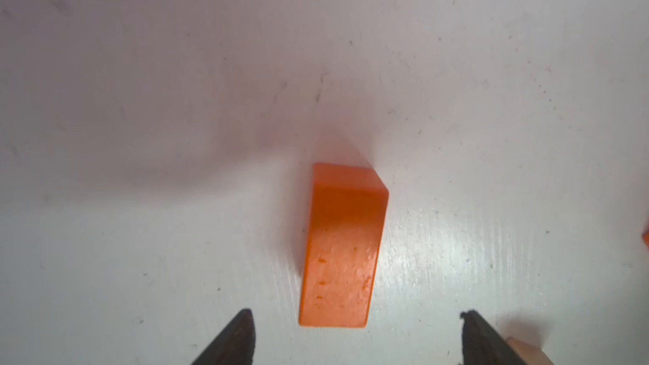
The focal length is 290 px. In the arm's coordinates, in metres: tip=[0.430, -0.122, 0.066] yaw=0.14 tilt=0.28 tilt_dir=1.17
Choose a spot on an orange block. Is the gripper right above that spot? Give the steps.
Orange block: pixel (343, 249)
Going straight down, the gripper lands at: (345, 278)
Offset right in the picture ≈ -0.001 m
Offset up in the picture ≈ 0.012 m
Picture right, in the arm's axes = (cos(yaw), sin(yaw)) = (cos(0.14), sin(0.14)) = (0.990, 0.140)
Picture up, in the arm's axes = (-sin(yaw), cos(yaw)) = (-0.140, 0.990)
Move = offset right · picture right + offset up · picture up = -0.001 · (0.990, 0.140) + 0.012 · (-0.140, 0.990) = (-0.003, 0.012) m
Goal = tip + move = (0.430, -0.122) + (-0.003, 0.012) = (0.427, -0.110) m
Distance to move = √((-0.003)² + 0.012²) = 0.012 m
Lined up (within 0.02 m)? 0.012 < 0.02, so yes
